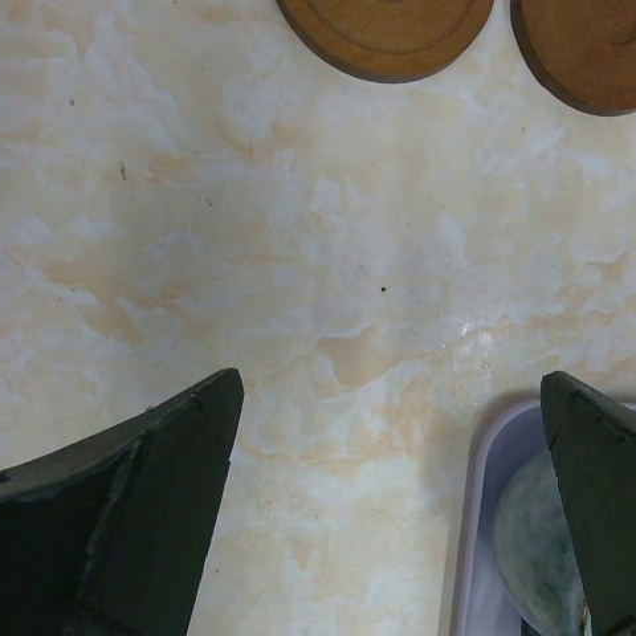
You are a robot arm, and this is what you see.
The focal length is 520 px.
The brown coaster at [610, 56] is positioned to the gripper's right.
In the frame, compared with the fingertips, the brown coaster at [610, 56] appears higher.
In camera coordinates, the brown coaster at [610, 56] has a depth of 266 mm.
